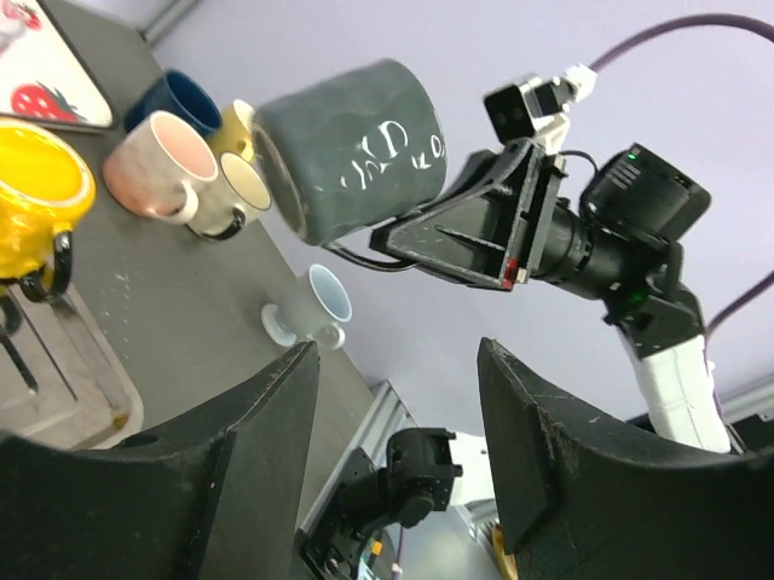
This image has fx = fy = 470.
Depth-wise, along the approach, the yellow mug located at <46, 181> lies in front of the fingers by 184 mm.
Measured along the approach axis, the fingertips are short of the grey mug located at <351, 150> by 131 mm.
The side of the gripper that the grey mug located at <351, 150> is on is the left.
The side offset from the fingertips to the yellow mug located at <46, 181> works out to 245 mm to the left.
